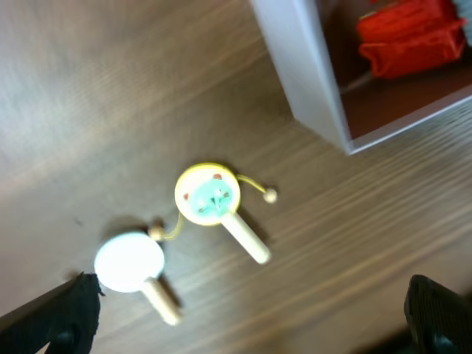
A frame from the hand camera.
Question: Estimate the distance between the fingertips and the white disc located at (130, 257). Give it in inches. Answer in JSON.
Answer: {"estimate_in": 7.2}

